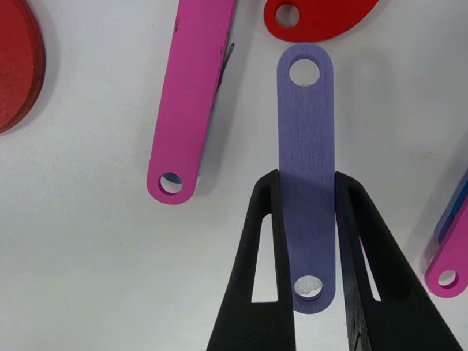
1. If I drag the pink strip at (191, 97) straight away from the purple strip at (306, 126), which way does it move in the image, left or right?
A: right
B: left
B: left
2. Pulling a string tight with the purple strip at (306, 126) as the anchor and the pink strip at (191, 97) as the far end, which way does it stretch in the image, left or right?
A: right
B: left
B: left
